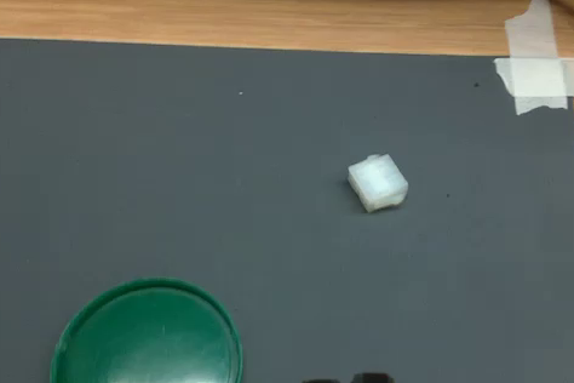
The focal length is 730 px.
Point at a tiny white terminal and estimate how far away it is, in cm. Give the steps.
Pixel: (378, 182)
Edge pixels: (366, 157), (390, 206)
Apparent size = √((390 − 366)² + (206 − 157)²) = 55 px
Physical size ≈ 2.9 cm
Depth = focal length × physical size ÷ apparent size = 730 × 2.9 ÷ 55 = 38.5 cm
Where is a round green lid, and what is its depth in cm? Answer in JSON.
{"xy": [148, 369], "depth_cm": 33.9}
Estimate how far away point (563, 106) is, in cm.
42.0
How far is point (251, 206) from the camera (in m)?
0.388
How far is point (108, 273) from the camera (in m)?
0.368
